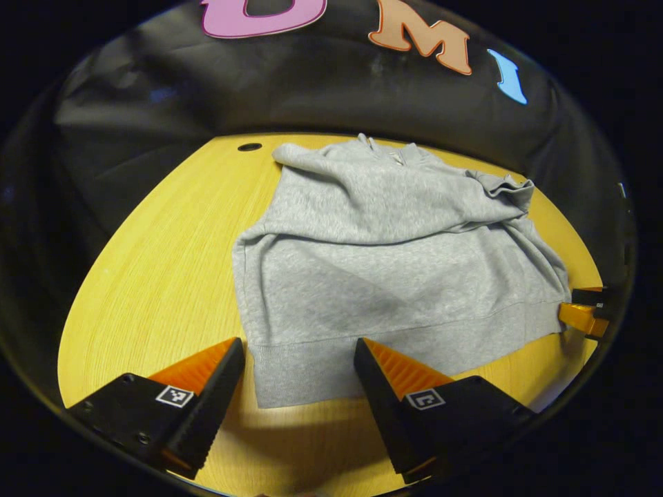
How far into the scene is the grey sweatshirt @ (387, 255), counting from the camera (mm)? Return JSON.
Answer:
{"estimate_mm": 206}
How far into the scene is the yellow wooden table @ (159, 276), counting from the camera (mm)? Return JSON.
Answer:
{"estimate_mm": 167}
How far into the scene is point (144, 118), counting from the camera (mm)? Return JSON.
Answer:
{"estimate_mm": 294}
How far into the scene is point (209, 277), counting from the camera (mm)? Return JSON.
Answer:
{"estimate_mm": 176}
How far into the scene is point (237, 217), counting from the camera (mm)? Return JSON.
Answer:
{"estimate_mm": 237}
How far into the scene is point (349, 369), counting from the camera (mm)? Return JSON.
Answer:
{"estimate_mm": 129}
